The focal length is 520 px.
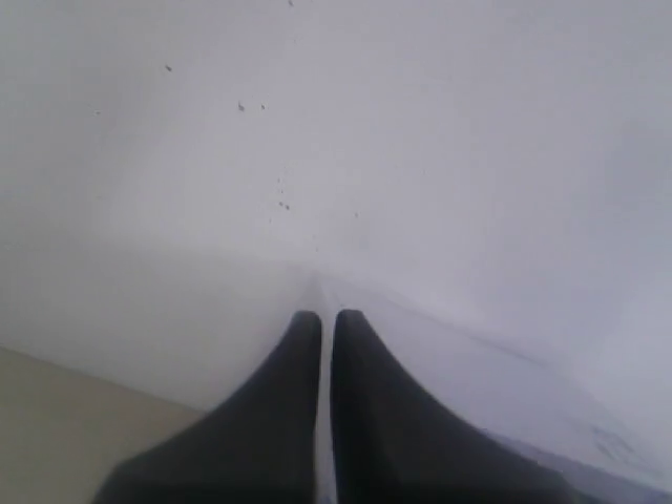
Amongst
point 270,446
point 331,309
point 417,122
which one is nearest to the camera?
point 270,446

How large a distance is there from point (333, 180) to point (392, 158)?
77mm

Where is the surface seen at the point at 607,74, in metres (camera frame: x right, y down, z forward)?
(0.316, -0.179, 0.604)

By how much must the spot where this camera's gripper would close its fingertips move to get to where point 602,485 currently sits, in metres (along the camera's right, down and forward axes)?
(0.239, 0.199, 0.350)

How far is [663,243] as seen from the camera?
71.2cm

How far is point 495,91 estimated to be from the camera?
612mm

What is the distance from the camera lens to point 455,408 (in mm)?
441

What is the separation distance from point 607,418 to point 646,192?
0.954 feet

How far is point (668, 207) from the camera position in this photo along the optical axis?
693mm

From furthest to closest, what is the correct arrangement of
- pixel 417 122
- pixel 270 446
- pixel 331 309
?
pixel 417 122
pixel 331 309
pixel 270 446

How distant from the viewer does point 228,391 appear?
2.331 feet

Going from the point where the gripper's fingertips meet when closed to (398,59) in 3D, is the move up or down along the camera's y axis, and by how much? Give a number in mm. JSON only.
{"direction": "up", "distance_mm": 226}

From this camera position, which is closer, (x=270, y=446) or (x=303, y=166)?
(x=270, y=446)

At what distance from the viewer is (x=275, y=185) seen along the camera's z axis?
63.8cm

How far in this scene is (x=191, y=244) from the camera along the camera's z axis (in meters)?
0.650

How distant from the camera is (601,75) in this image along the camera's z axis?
604 millimetres

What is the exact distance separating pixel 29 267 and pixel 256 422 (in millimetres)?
667

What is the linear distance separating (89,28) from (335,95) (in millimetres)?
275

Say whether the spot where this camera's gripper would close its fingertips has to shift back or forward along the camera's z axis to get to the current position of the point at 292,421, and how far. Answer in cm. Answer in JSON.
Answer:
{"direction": "back", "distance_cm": 5.0}

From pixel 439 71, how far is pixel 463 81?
0.102 feet

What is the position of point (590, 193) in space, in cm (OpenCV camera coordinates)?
(33.2, -4.5, 67.5)

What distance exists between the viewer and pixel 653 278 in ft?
2.399

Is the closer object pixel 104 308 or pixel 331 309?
pixel 331 309

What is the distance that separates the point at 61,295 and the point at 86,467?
0.215 metres

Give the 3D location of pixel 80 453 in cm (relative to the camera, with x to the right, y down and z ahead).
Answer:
(-26.6, 23.5, 54.7)

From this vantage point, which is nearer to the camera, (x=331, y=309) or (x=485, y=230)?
(x=331, y=309)

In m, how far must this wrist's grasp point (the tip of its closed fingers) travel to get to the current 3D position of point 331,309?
0.420
